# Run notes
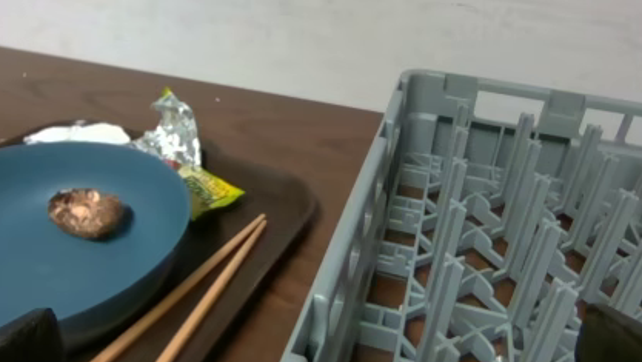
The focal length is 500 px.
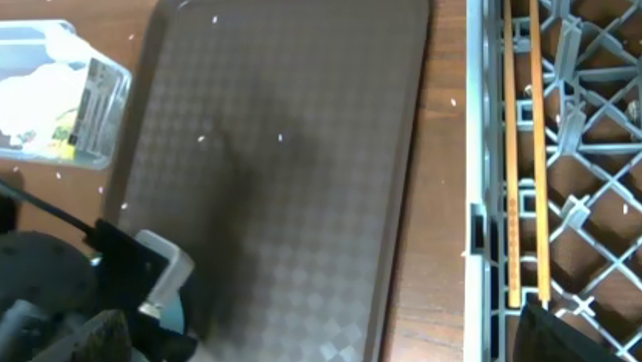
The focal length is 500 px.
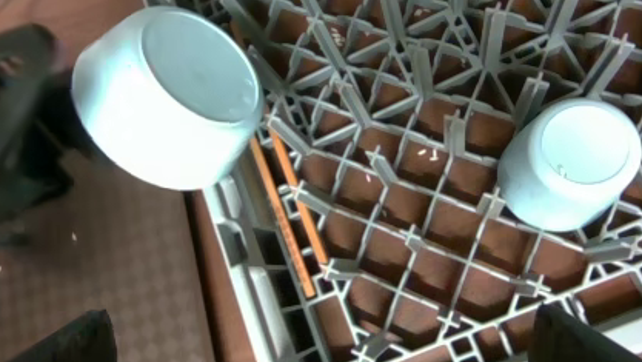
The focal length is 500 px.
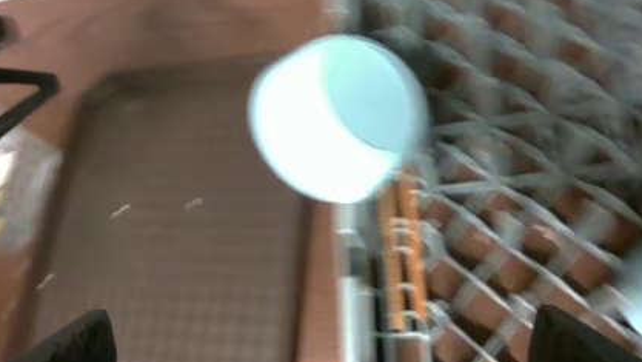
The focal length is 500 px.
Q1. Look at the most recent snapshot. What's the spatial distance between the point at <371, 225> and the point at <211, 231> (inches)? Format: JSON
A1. {"value_in": 6.7}

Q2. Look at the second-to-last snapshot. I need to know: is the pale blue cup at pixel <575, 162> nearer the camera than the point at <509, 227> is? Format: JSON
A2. {"value": true}

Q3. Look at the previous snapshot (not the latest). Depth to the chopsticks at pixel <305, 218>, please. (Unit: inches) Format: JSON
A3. {"value_in": 15.2}

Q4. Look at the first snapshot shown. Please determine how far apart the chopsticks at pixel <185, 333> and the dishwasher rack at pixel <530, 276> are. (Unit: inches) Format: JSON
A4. {"value_in": 8.1}

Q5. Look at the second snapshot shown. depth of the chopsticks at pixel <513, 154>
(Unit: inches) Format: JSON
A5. {"value_in": 13.9}

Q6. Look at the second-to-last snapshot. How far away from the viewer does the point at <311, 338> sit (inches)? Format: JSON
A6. {"value_in": 14.7}

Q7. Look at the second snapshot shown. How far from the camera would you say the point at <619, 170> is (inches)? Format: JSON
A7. {"value_in": 13.2}

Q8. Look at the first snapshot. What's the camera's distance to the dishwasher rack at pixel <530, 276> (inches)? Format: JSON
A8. {"value_in": 11.5}

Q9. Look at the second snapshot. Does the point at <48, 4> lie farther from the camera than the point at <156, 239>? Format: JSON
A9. {"value": true}

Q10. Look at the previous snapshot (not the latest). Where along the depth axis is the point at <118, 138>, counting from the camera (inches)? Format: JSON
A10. {"value_in": 11.2}

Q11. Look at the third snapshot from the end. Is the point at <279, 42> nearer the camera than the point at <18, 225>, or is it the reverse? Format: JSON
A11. {"value": "point at <279, 42>"}

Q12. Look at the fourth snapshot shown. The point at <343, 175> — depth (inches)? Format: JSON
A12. {"value_in": 12.7}

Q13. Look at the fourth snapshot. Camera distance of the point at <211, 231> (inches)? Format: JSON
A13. {"value_in": 19.0}

